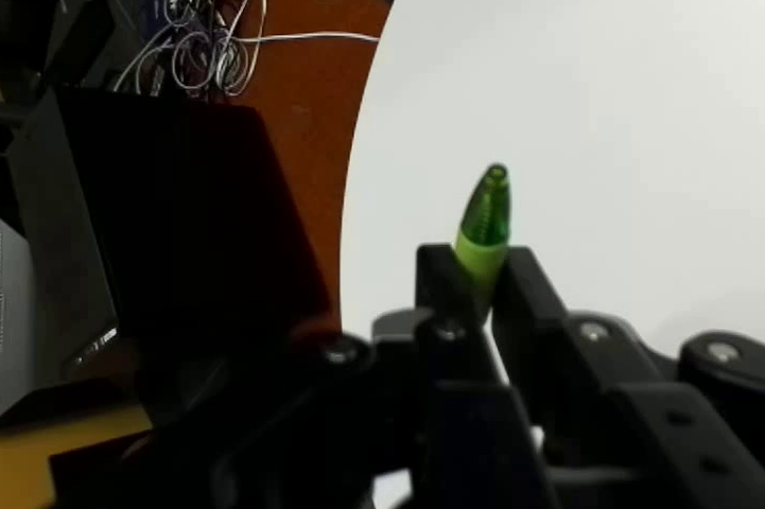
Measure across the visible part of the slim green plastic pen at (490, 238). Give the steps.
Real span ≈ 1.1 cm
Opposite edges: (458, 228), (509, 244)
Span in the image = √((509 − 458)² + (244 − 228)²) = 53 px
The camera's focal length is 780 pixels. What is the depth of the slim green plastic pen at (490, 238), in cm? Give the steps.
Distance from the camera = focal length × real span / span in the image = 780 × 1.1 / 53 = 16.2 cm
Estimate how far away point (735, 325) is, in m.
0.289
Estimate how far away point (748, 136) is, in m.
0.285
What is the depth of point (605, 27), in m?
0.325
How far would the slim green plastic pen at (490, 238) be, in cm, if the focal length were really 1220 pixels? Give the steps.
Distance from the camera = focal length × real span / span in the image = 1220 × 1.1 / 53 = 25.3 cm
